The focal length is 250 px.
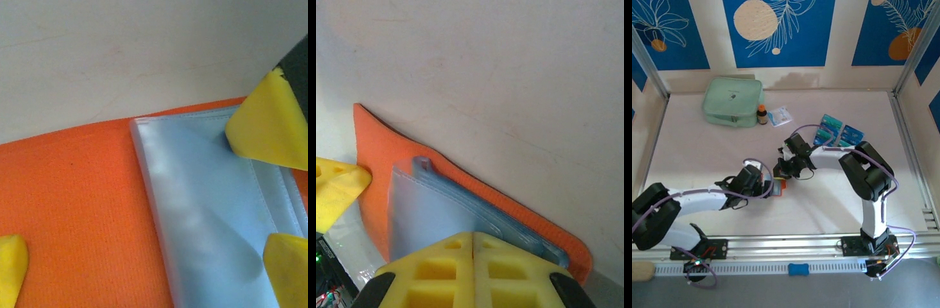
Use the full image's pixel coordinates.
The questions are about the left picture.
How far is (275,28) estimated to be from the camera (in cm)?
14.6

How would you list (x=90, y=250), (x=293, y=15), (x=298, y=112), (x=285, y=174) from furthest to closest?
(x=293, y=15)
(x=285, y=174)
(x=90, y=250)
(x=298, y=112)

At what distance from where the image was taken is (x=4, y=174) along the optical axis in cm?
9.9

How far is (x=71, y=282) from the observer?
96 mm

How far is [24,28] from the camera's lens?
112mm

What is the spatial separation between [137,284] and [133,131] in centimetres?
6.4

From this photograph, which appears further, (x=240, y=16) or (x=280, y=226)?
(x=240, y=16)

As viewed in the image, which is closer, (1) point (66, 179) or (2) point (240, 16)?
(1) point (66, 179)

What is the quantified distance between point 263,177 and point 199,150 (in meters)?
0.033

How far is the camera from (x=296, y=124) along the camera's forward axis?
0.077 m

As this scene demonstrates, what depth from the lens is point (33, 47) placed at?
0.111 m

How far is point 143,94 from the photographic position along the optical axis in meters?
0.120

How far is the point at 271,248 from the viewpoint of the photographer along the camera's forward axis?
9.2 cm

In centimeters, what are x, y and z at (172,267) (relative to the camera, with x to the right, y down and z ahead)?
(0.8, 4.7, 10.5)

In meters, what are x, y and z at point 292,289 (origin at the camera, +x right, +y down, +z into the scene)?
(0.043, 0.042, 0.080)

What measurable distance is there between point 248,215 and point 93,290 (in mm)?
73

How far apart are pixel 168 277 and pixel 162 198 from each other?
0.033 meters
